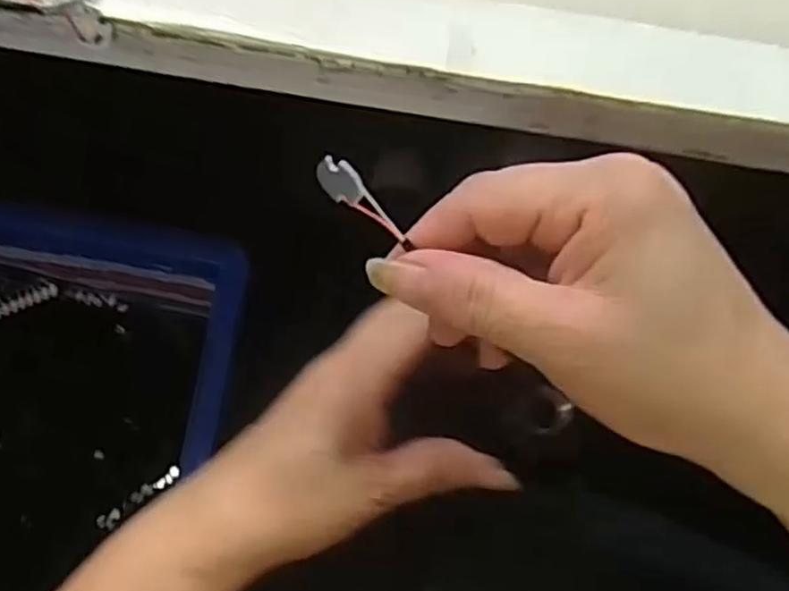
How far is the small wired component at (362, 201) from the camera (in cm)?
19.7
